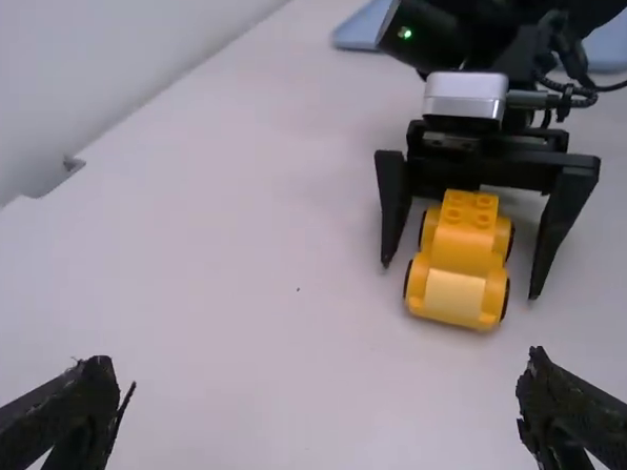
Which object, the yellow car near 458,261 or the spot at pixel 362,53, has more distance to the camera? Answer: The spot at pixel 362,53.
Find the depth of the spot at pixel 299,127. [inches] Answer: 17.5 in.
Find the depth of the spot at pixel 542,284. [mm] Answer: 245 mm.
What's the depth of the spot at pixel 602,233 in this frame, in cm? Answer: 29.1 cm.
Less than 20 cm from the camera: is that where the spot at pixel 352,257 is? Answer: No.
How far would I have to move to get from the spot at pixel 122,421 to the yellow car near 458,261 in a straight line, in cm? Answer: 21.8 cm.
